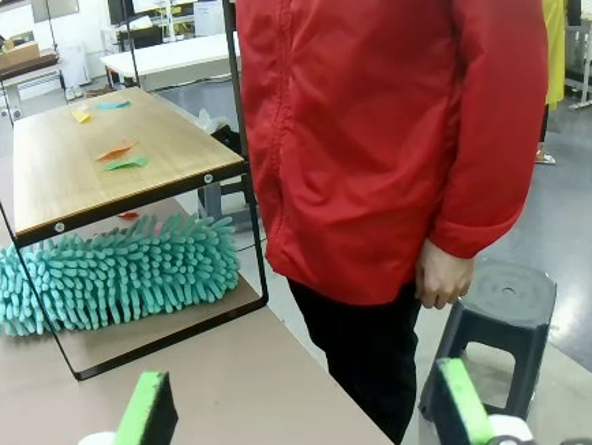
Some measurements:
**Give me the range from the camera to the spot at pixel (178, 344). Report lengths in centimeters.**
45.8 centimeters.

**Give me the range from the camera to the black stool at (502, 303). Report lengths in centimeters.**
114.7 centimeters.

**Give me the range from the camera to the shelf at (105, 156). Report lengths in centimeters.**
46.4 centimeters.

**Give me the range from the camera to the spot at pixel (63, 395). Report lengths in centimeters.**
39.9 centimeters.

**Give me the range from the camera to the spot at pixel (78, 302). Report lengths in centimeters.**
47.3 centimeters.

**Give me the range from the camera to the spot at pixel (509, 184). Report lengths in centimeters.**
46.8 centimeters.

